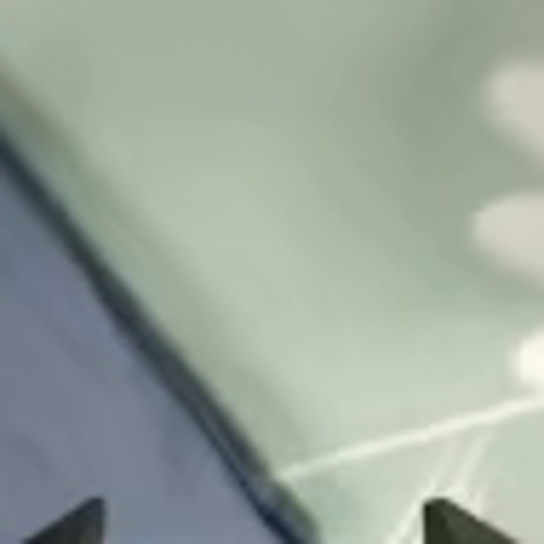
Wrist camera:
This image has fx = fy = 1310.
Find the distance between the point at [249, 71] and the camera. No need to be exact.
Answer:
I'd estimate 0.20 metres.
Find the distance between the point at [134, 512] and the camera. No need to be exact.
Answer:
I'd estimate 0.25 metres.
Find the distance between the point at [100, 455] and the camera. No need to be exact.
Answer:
I'd estimate 0.25 metres.
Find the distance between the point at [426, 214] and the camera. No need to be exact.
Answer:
I'd estimate 0.19 metres.
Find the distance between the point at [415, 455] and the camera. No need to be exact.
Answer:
I'd estimate 0.22 metres.
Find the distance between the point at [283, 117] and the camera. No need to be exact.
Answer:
I'd estimate 0.20 metres.
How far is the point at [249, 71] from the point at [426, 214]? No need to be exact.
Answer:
About 0.03 metres.
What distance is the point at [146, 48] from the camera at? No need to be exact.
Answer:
The depth is 0.20 metres.
